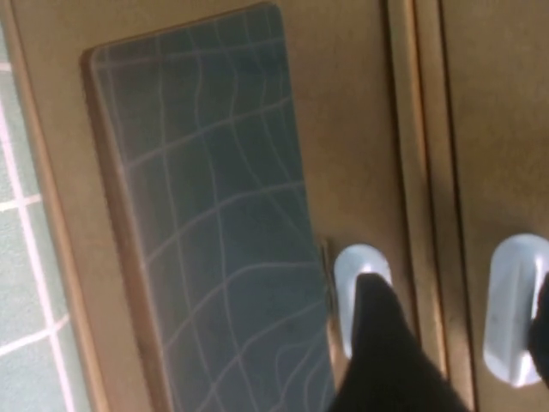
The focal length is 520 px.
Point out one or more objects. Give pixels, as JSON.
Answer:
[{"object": "window", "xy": [207, 223]}]

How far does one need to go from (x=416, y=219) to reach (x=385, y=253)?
1.2 centimetres

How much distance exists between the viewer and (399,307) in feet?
0.296

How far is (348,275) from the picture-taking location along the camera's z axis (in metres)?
0.134

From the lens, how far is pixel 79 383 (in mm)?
209

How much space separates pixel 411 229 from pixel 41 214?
0.460 feet

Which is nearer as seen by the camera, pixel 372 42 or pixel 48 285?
pixel 372 42

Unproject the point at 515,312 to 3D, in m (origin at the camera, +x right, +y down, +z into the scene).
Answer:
(0.056, 0.023, 0.118)

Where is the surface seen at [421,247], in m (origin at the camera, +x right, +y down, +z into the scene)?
(0.038, 0.009, 0.130)

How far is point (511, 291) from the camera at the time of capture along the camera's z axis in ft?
0.387

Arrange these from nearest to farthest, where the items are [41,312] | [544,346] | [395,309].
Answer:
[395,309] < [544,346] < [41,312]

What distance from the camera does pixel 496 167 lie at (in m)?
0.119

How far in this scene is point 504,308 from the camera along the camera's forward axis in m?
0.120

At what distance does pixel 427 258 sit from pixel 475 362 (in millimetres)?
29

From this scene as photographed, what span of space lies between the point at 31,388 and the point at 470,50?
0.593ft

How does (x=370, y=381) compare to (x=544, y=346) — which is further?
(x=544, y=346)

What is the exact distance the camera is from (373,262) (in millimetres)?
132

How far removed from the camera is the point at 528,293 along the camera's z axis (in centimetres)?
11.7
